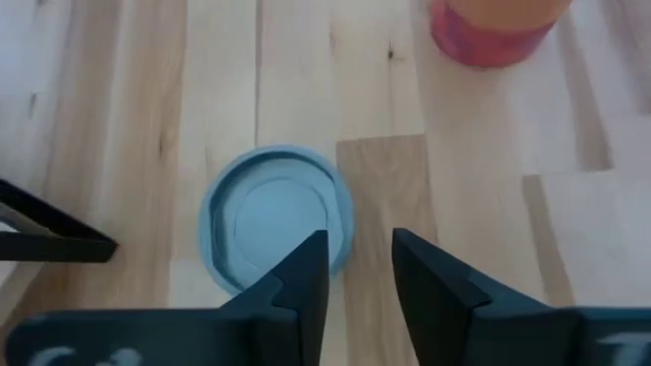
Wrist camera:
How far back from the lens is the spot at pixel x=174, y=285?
16.8 cm
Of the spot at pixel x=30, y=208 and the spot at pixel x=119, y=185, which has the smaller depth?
the spot at pixel x=30, y=208
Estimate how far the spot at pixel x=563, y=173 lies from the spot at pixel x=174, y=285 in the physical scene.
20.4 cm
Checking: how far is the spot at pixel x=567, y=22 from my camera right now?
18.0 cm
